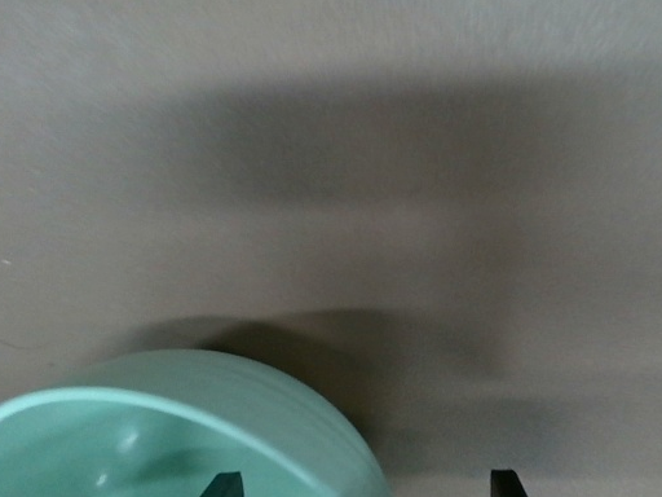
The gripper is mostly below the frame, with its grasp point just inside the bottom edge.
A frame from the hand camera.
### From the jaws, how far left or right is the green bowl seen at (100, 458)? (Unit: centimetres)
9.8 centimetres left, roughly.

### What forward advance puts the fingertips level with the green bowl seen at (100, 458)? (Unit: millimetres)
That'd be 18 millimetres.

